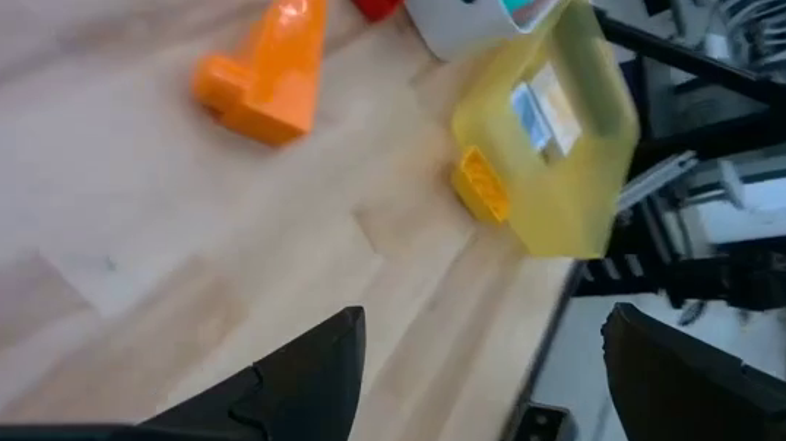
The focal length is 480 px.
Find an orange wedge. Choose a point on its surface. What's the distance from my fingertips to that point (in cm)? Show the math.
Where the fingertips would meet: at (484, 323), depth ≈ 11.0 cm
Orange wedge: at (266, 70), depth ≈ 24.8 cm
Forward = object depth - fingertip depth = 24.8 - 11.0 = 13.8 cm
Right of the fingertips ≈ -10.2 cm
Down from the fingertips ≈ -10.9 cm
Distance = √(forward² + right² + down²) = √(13.8² + (-10.2)² + (-10.9)²) = 20.3 cm
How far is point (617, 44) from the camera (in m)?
0.574
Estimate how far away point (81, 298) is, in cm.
20.0
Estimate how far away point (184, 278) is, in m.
0.232
